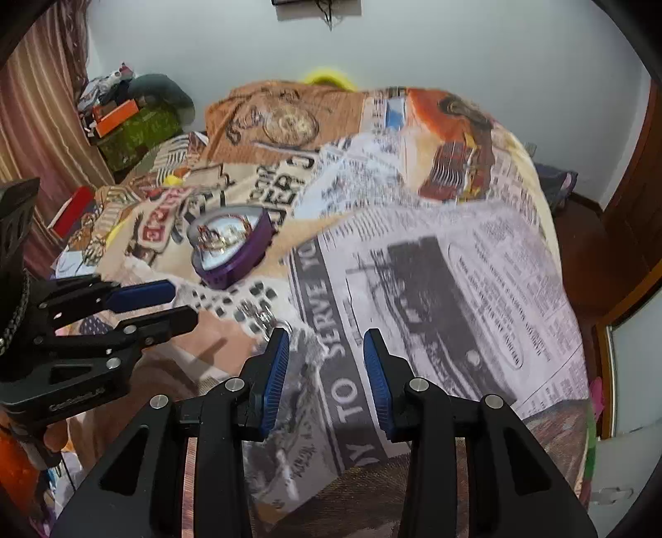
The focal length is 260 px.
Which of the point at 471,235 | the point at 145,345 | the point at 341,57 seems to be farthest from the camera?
the point at 341,57

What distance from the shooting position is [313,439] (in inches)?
4.85

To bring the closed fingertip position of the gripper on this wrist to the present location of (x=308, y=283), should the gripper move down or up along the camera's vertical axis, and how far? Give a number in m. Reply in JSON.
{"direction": "up", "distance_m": 0.029}

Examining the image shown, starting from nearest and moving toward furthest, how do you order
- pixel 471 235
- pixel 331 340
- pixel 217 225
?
pixel 331 340, pixel 471 235, pixel 217 225

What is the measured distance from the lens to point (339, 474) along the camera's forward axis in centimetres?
10.4

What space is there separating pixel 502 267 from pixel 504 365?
0.10 meters

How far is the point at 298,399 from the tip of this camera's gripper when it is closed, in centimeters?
4.5

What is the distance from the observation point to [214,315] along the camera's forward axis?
18.9cm

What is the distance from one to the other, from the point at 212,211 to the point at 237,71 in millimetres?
1349

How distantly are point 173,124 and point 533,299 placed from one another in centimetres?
193.5

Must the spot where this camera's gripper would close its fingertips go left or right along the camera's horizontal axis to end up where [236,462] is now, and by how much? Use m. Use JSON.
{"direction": "left", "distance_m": 0.022}

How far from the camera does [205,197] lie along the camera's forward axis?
0.34 m

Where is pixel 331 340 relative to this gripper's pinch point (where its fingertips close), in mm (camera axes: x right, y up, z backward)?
(4, -9, -42)

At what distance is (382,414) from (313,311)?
0.384ft

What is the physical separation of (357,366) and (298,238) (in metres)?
0.15

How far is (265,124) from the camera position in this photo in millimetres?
488

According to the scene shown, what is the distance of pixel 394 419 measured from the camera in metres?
0.07

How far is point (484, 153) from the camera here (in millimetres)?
385

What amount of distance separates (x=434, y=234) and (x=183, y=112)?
72.01 inches

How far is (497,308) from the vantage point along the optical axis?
18.2 centimetres

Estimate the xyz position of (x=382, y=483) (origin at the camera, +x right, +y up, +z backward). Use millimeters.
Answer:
(31, -109, -97)

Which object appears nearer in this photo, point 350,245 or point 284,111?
point 350,245

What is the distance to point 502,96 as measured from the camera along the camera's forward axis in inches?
32.71

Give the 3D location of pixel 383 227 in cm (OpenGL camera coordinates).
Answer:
(5.6, 4.3, -23.0)

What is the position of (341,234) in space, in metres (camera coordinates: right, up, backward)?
(0.016, 0.035, -0.226)

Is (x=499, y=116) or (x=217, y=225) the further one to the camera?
(x=499, y=116)

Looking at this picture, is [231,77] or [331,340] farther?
[231,77]
